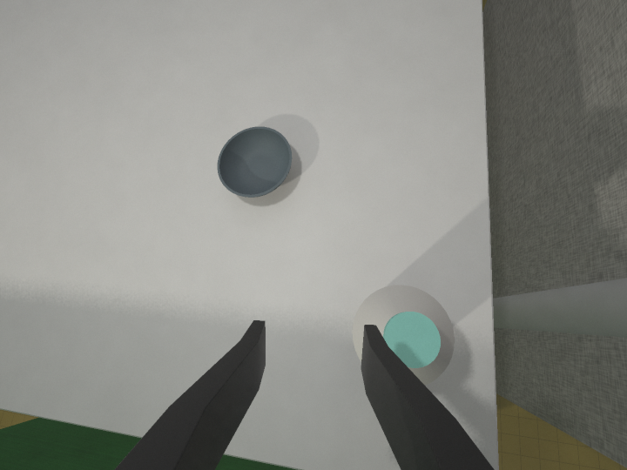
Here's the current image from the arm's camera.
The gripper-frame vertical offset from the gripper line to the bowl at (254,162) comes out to 0.076m up.
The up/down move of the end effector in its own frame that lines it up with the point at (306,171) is 0.064m up.
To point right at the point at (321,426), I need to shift 0.005m right and 0.183m down.
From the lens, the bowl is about 0.398m away.
